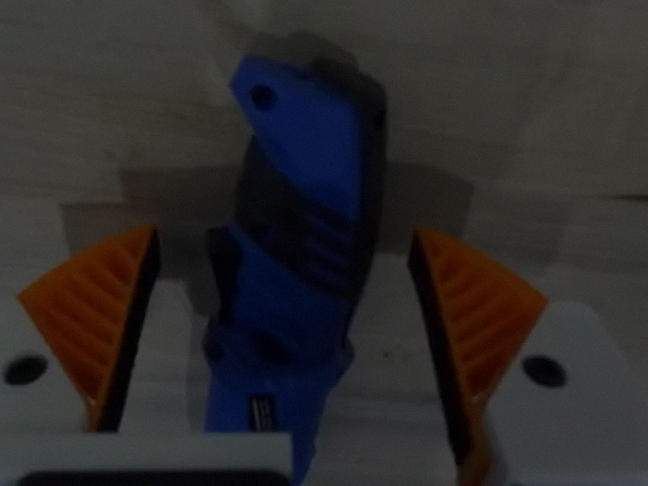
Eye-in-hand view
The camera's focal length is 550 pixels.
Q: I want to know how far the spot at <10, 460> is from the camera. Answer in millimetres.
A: about 117mm
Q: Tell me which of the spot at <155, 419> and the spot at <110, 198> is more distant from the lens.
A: the spot at <155, 419>
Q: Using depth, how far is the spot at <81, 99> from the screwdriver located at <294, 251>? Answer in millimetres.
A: about 88mm
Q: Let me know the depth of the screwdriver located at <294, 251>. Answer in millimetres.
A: about 173mm
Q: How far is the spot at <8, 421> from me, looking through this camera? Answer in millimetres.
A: about 128mm
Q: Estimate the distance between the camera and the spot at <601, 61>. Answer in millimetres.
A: about 192mm
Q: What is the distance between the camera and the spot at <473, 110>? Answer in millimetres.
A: about 196mm
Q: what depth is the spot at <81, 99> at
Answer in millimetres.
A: about 174mm
